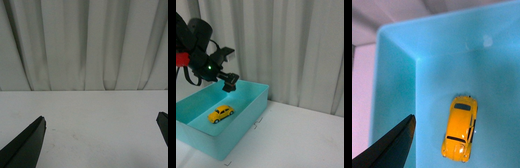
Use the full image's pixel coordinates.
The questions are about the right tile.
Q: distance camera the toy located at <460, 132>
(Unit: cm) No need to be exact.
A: 20 cm
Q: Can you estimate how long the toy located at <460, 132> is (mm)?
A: 98 mm
